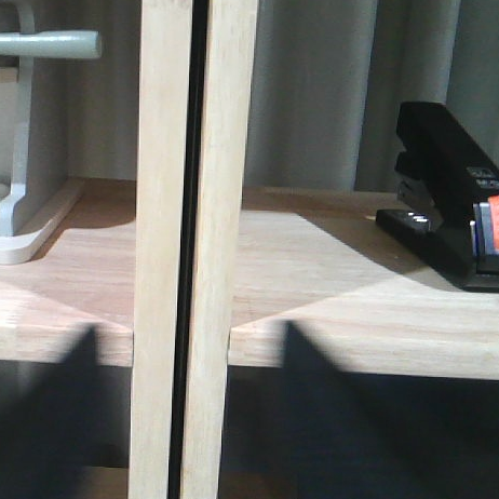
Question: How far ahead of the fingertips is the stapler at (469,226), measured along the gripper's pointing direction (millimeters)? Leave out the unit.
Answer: 182

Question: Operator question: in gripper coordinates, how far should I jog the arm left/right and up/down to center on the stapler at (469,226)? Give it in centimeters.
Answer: 16.3 to the right and 4.2 down

